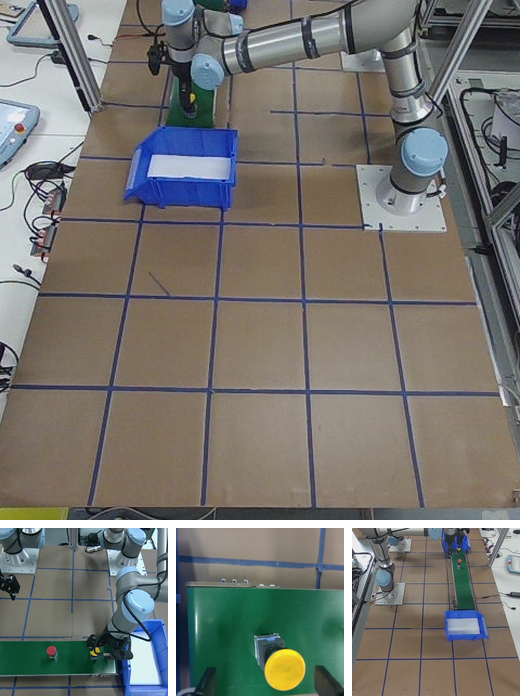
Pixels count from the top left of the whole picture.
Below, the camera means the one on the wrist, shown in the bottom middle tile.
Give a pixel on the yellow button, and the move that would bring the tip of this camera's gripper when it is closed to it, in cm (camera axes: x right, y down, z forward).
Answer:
(284, 669), offset (1.9, -0.4, -0.5)

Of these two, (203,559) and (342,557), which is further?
(342,557)

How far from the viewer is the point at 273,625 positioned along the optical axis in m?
0.214

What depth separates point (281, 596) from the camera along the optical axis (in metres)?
0.214

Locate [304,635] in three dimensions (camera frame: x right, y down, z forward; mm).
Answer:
(61, 33, 227)

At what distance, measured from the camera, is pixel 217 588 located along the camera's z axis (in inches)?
7.66

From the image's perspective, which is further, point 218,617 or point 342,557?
point 342,557

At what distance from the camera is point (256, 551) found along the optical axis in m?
0.271

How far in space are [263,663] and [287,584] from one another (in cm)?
15.7

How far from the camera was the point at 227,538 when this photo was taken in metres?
0.259

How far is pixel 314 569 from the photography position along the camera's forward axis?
0.296 metres

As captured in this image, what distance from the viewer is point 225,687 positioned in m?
0.207

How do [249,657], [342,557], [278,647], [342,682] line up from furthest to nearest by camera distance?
[342,557]
[342,682]
[249,657]
[278,647]

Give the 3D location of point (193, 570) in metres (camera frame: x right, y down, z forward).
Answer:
(-0.105, -0.066, 0.253)

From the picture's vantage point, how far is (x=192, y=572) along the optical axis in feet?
0.829

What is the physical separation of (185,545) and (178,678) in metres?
0.213

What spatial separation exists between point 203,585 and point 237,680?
0.417ft

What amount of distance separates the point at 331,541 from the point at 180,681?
355 mm
